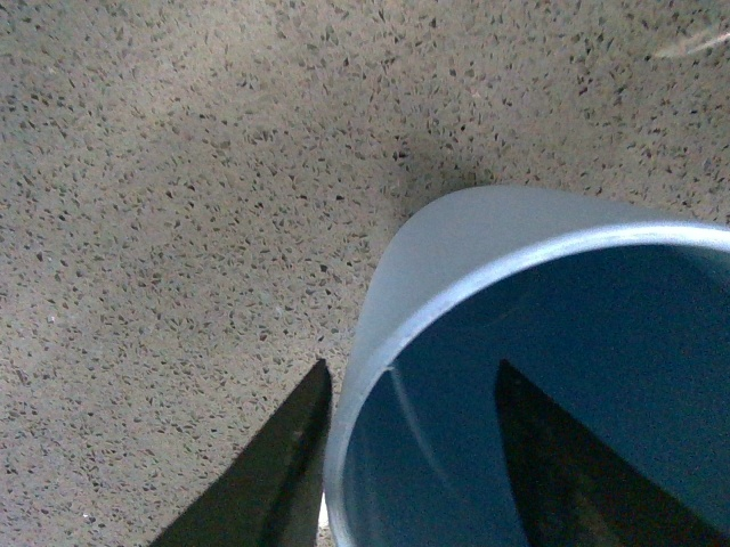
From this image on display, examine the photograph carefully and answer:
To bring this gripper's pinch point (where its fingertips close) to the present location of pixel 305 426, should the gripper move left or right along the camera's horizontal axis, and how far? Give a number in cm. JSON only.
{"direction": "left", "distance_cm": 1.9}

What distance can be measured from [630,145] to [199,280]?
154 millimetres

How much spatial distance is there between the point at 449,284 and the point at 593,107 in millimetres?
115

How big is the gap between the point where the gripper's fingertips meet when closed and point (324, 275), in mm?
68

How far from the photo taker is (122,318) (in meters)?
0.174

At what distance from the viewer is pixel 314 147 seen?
0.151m

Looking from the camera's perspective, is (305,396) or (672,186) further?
(672,186)

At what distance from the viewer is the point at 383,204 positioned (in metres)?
0.154

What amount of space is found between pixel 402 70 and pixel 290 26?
0.125 ft

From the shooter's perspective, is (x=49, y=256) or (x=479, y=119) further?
(x=49, y=256)

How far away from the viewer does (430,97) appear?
145 mm

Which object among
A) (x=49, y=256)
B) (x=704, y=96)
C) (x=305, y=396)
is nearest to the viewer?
(x=305, y=396)

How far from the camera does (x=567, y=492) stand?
0.230ft

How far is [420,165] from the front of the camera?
0.492 ft

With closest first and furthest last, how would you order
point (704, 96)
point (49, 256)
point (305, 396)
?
point (305, 396), point (704, 96), point (49, 256)

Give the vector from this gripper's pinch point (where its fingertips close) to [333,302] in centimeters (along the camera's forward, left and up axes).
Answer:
(6.2, 2.0, 1.3)

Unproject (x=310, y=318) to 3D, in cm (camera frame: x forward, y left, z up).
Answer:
(16.5, 1.9, -1.4)

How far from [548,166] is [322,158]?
74 mm

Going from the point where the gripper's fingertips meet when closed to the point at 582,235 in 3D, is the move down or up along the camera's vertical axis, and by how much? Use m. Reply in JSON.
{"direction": "up", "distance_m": 0.027}

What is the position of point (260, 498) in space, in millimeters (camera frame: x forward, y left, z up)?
(62, 14, -30)

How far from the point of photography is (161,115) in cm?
15.3

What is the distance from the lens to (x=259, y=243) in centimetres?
16.1

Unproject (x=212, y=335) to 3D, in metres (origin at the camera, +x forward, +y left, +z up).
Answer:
(0.173, 0.058, -0.021)

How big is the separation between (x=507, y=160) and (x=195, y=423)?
0.153m

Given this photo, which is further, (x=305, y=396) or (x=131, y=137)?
(x=131, y=137)

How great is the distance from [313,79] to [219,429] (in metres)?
0.136

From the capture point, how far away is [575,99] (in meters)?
0.142
